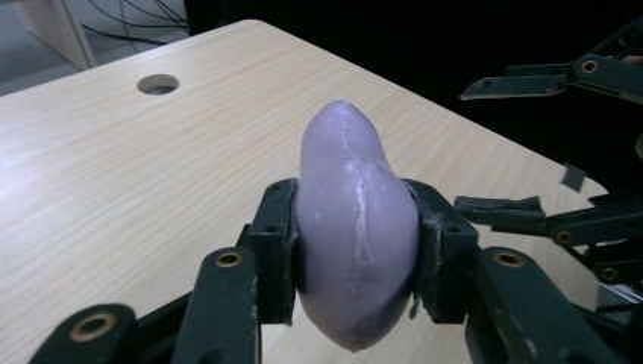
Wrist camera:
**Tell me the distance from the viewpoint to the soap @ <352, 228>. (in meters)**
0.070 meters

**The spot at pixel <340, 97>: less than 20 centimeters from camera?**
No

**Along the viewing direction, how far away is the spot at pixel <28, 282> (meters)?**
0.232 meters

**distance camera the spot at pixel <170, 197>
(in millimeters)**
298 millimeters

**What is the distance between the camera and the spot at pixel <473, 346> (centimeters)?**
6.7 centimeters

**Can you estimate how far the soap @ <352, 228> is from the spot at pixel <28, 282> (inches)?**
10.9 inches

